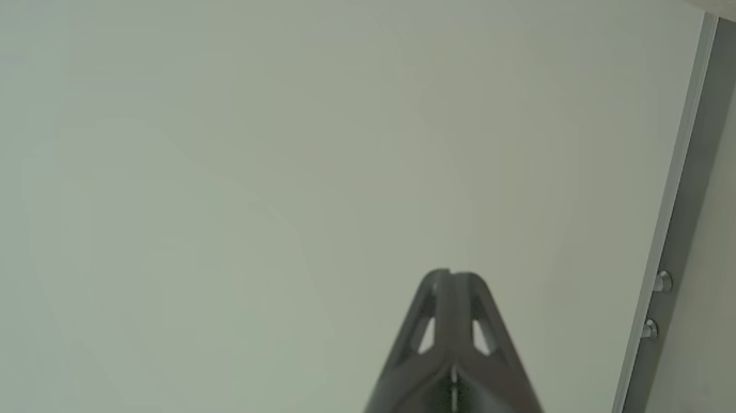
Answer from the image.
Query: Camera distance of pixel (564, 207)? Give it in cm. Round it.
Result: 71
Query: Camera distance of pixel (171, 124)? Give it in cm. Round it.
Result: 66
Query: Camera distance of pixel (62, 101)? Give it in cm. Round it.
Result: 65
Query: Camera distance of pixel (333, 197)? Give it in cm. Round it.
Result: 70
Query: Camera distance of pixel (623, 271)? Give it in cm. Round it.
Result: 75
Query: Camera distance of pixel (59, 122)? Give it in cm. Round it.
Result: 66
